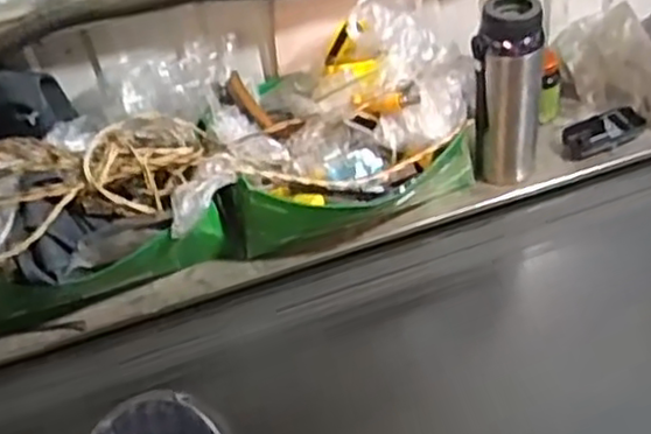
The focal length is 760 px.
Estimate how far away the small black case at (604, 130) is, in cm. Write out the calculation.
Edge pixels: (561, 150), (647, 120)
True span: about 12.0 cm
Span in the image = sqrt((647 - 561)^2 + (150 - 120)^2) = 91 px
Distance = focal length * true span / span in the image = 760 * 12.0 / 91 = 100.2 cm
